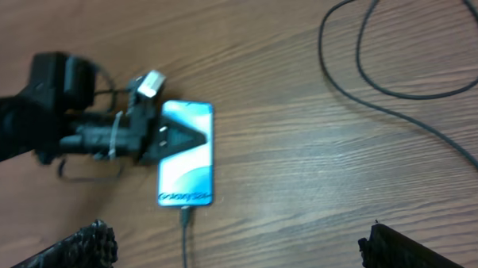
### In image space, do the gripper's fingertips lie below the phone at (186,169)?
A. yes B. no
A. yes

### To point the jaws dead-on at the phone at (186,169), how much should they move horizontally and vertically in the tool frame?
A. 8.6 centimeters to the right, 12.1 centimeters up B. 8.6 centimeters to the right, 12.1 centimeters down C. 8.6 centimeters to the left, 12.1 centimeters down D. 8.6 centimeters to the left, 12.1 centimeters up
C. 8.6 centimeters to the left, 12.1 centimeters down

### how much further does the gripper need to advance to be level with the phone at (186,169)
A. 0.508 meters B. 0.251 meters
B. 0.251 meters

